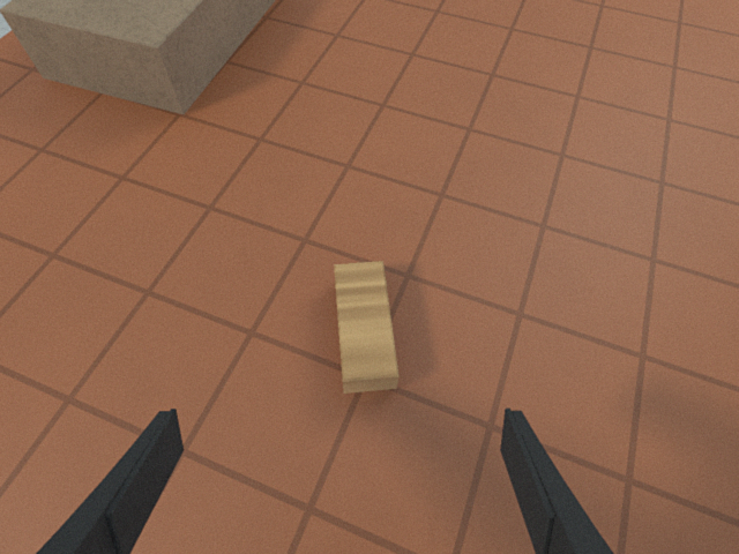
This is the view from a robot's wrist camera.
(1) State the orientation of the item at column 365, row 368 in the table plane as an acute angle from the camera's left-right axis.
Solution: 84°
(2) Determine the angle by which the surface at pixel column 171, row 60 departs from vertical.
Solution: 0°
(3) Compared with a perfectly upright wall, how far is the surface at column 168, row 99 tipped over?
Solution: 0°
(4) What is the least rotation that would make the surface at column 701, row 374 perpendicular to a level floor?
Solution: 90°
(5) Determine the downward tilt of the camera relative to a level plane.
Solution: 59°
